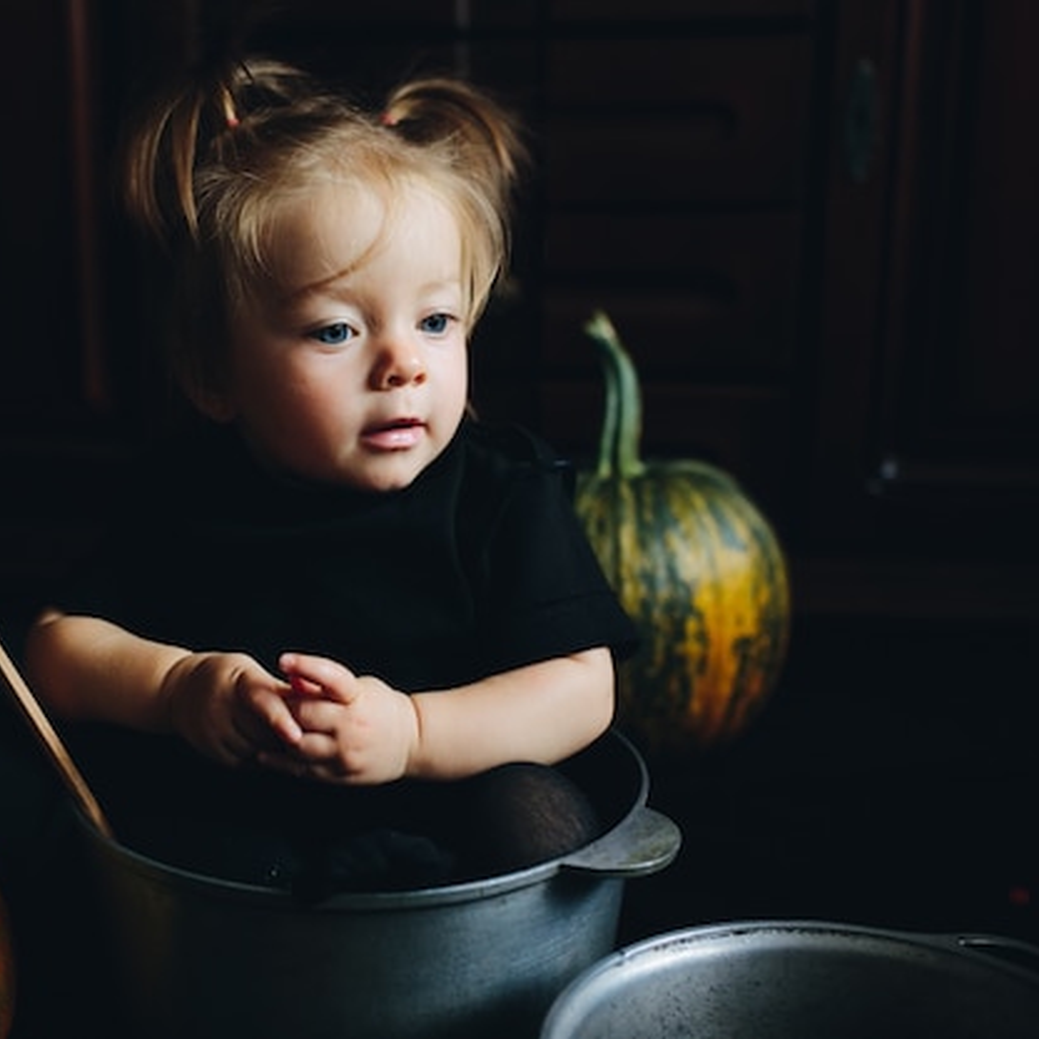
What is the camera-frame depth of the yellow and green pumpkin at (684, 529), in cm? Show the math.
Opposite edges: (606, 313), (698, 749)
Real size parallel to the image plane ~ 35.8 cm
Size in pixels = sqrt((698 - 606)**2 + (749 - 313)**2) = 446 px
Focal length ~ 1460 px
Distance = focal length * real size / size in pixels = 1460 * 35.8 / 446 = 117.2 cm
